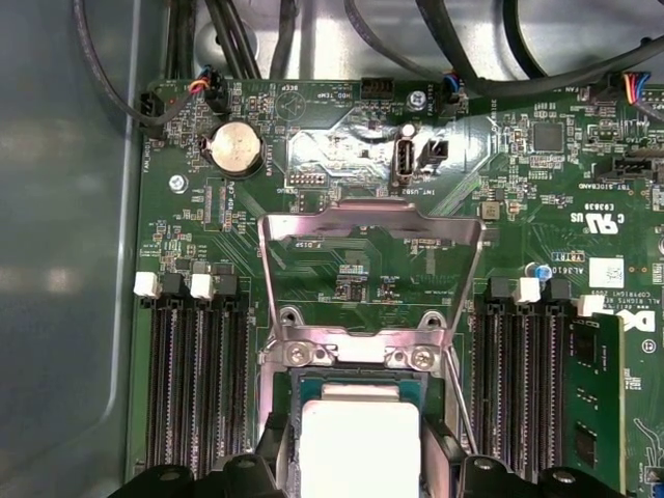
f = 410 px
Input: Does dragging the motherboard at pixel column 558, row 171 rightward take it away from the middle of the image?
(A) yes
(B) no
Output: A
Input: Is the motherboard at pixel column 558, row 171 farther from the right or left edge of the photo?
(A) right
(B) left
Output: B
